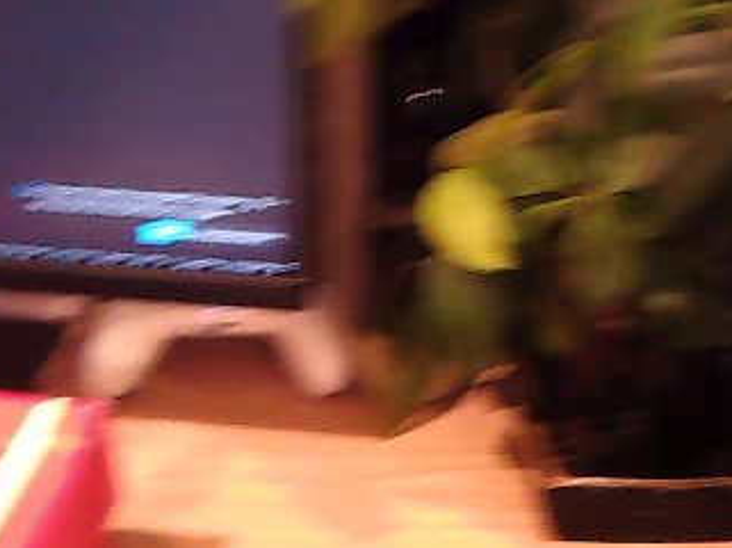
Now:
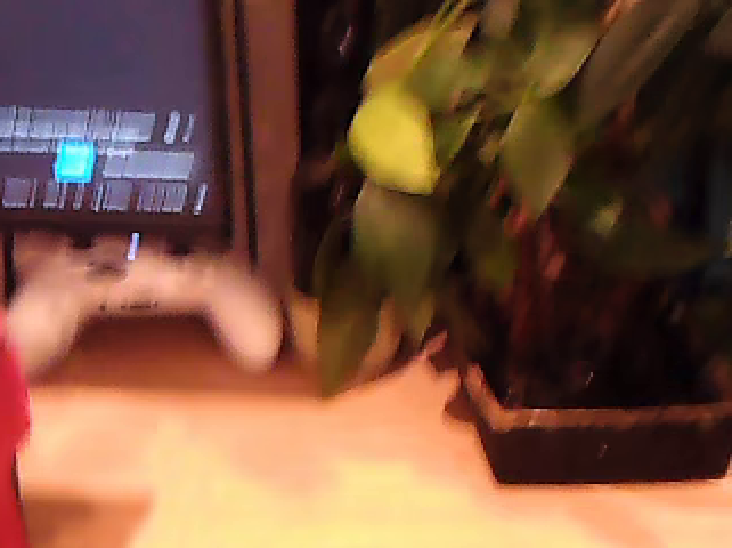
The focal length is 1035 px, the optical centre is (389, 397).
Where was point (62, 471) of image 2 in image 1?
[144, 510]
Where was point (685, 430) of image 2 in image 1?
[729, 498]
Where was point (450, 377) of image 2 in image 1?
[508, 415]
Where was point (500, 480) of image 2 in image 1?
[551, 534]
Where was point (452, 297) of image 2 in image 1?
[512, 358]
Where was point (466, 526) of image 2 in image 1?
out of view
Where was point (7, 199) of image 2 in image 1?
[98, 262]
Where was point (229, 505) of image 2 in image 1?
out of view
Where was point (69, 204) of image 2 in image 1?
[155, 268]
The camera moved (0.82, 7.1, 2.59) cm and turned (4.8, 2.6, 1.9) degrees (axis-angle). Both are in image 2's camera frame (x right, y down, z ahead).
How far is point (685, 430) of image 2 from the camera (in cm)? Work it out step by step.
In image 1: (729, 498)
Lens distortion: small
With the camera's turn undone = (729, 498) rotated by (-4.8, -2.6, -1.9) degrees = (686, 574)
Disparity in y = 574 - 430 = 144 px
Pixels from centre = 574 - 397 = 177 px
Depth = (focal length × move down - pixels from centre × move ahead) / disparity = (1035 × 7.1 - 177 × 2.59) / 144 = (7348.5 - 458.43) / 144 = 6890.07 / 144 = 47.8 cm
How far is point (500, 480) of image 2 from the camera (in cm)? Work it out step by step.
In image 1: (551, 534)
Lens distortion: small
With the camera's turn undone = (551, 534) rotated by (-4.8, -2.6, -1.9) degrees = (511, 618)
Disparity in y = 618 - 480 = 138 px
Pixels from centre = 618 - 397 = 221 px
Depth = (focal length × move down - pixels from centre × move ahead) / disparity = (1035 × 7.1 - 221 × 2.59) / 138 = (7348.5 - 572.39) / 138 = 6776.11 / 138 = 49.1 cm
